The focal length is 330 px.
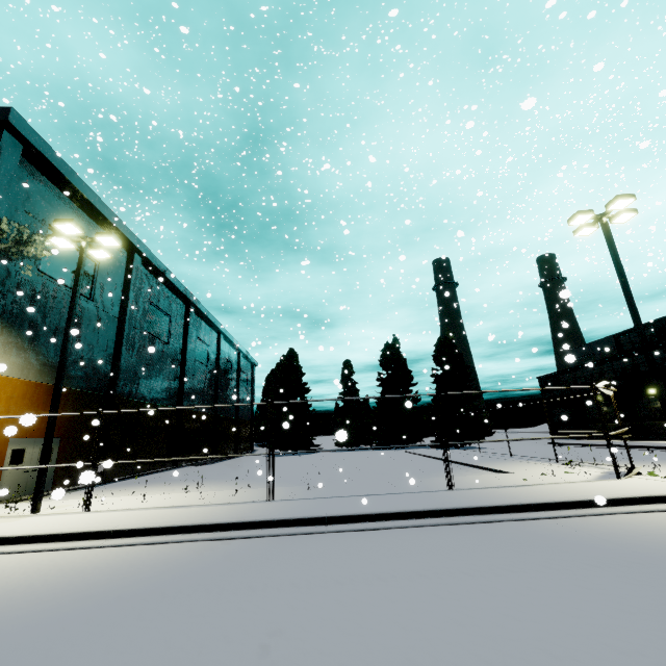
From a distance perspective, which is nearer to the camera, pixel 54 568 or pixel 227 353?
pixel 54 568

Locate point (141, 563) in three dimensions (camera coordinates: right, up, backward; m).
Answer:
(-3.59, -4.30, -6.22)

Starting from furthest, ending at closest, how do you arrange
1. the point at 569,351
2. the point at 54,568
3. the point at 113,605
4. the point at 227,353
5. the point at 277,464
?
the point at 569,351, the point at 227,353, the point at 277,464, the point at 54,568, the point at 113,605

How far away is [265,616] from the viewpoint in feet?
13.4

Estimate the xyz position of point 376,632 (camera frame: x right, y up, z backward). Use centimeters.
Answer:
(47, -328, -365)

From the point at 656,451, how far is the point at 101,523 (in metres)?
29.8

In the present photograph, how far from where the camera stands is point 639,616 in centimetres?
367

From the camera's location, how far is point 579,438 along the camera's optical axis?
121 ft

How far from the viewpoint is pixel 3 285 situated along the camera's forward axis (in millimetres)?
14258

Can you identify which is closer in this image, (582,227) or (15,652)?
(15,652)

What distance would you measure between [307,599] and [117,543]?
17.7 feet

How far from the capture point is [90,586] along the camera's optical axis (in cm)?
532

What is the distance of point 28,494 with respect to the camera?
49.7 feet

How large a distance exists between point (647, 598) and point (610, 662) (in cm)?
168

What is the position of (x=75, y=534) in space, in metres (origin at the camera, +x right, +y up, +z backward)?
(-5.98, -4.67, -7.73)

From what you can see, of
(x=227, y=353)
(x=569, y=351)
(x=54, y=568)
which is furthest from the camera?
(x=569, y=351)

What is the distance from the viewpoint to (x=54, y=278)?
17172 millimetres

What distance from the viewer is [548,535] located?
652cm

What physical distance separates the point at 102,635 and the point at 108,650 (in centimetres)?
42

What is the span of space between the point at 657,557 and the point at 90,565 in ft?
32.0

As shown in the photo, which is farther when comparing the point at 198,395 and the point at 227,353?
the point at 227,353

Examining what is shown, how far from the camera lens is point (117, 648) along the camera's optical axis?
3625mm

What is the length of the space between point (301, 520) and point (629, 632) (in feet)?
19.8
